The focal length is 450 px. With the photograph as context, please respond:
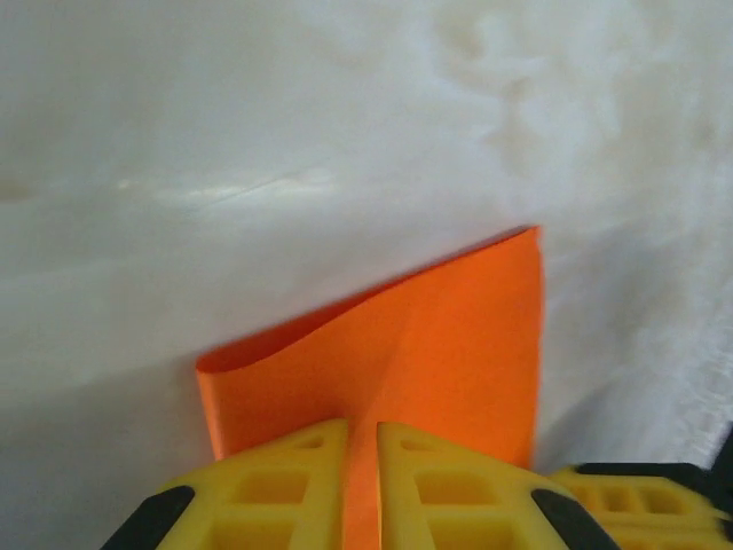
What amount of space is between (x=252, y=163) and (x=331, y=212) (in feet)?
0.057

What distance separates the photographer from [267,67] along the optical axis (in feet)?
0.228

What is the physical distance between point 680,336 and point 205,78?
0.249m

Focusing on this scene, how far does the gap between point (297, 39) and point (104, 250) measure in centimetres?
4.3

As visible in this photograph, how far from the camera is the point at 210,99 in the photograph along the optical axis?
66 mm

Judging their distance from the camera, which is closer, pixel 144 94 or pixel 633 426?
pixel 144 94

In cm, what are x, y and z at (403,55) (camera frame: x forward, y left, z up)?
(8.4, -0.8, 4.2)

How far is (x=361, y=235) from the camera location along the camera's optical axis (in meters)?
0.088

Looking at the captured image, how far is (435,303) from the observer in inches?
4.02

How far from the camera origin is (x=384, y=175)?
88 mm

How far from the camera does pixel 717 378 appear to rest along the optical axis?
287 mm

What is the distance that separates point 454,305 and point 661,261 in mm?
130

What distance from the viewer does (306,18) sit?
0.234 feet

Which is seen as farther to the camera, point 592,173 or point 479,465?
point 592,173

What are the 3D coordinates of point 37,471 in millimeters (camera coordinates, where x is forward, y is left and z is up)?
(63, 45, -27)

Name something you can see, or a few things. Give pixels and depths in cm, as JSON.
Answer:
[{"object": "sheet", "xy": [447, 344], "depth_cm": 10.8}]

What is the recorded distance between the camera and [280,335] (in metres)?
0.082

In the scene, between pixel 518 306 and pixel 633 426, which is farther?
pixel 633 426
